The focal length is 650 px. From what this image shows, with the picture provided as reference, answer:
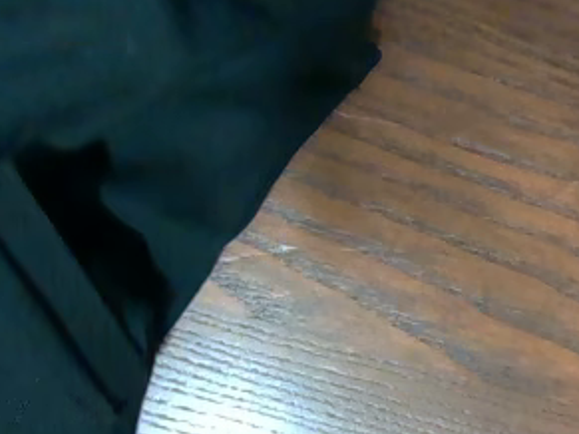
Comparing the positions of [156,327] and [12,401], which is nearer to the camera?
[12,401]

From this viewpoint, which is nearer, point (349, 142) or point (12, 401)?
point (12, 401)

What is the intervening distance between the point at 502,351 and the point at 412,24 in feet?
0.353

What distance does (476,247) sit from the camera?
7.93 inches

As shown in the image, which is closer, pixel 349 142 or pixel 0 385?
pixel 0 385

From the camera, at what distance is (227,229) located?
198 mm

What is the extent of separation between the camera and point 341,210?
205 mm

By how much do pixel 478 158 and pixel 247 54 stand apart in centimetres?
7.6

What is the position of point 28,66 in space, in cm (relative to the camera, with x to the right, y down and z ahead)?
(-7.5, -4.3, 20.6)

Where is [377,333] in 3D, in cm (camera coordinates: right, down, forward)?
(2.8, 3.7, 20.5)

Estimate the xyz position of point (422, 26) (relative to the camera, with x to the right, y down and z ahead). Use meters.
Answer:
(0.042, -0.059, 0.202)

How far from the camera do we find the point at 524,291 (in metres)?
0.200

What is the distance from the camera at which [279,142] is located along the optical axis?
0.197 metres

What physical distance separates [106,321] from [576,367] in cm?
14.6

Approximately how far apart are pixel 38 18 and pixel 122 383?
0.356ft

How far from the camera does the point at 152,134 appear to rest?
0.653ft

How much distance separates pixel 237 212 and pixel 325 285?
3.6 centimetres

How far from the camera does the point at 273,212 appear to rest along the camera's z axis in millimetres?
206

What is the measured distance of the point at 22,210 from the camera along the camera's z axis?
177mm

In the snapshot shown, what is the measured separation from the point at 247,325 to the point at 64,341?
54 millimetres

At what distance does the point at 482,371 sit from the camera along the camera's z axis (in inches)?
7.95
